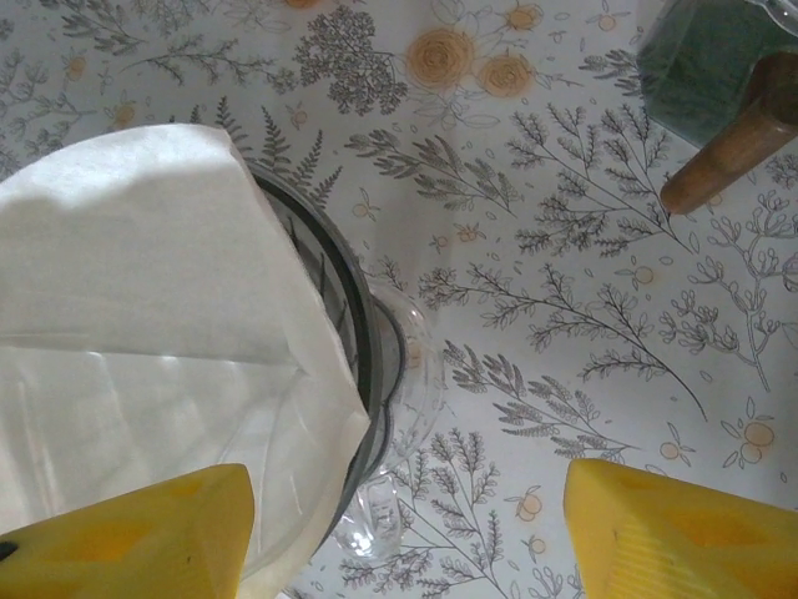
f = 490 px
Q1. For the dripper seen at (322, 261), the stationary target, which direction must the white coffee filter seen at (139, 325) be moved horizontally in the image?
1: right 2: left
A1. 1: right

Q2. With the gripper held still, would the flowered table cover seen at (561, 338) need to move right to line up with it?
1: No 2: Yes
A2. 1: No

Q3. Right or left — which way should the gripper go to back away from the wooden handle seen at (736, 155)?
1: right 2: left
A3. 2: left

